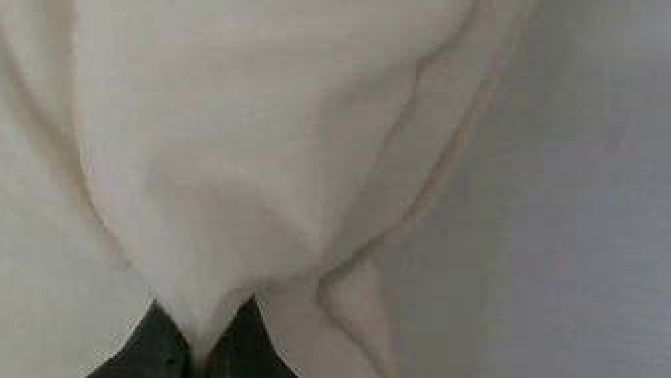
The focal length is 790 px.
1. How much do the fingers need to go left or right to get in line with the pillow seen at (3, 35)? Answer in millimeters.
54 millimeters left
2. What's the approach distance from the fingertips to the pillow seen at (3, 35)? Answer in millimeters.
76 millimeters
